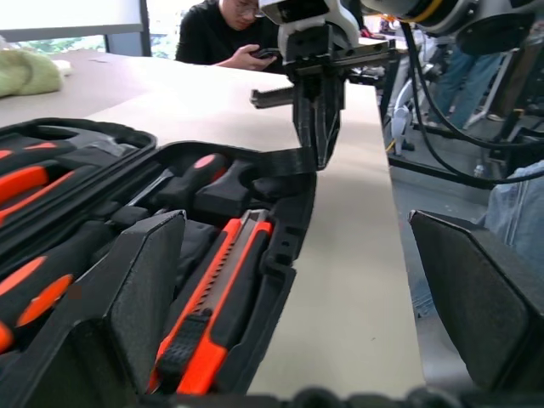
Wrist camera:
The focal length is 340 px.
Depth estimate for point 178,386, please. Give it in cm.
Roughly 12.9 cm
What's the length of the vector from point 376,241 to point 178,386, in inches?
Roughly 6.6 in
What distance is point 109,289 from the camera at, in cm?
Roughly 6.1 cm
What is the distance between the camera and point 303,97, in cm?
Roughly 24.9 cm
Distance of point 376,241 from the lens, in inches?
Roughly 9.6 in
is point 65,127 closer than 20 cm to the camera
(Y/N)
N
